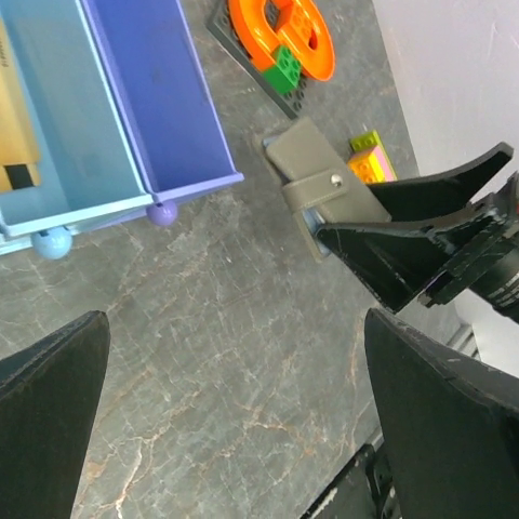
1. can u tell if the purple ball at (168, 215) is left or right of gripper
Hmm, left.
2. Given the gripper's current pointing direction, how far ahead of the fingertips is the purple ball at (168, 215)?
I'd say 4.8 inches.
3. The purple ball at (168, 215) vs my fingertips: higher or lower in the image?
In the image, the purple ball at (168, 215) appears higher than the fingertips.
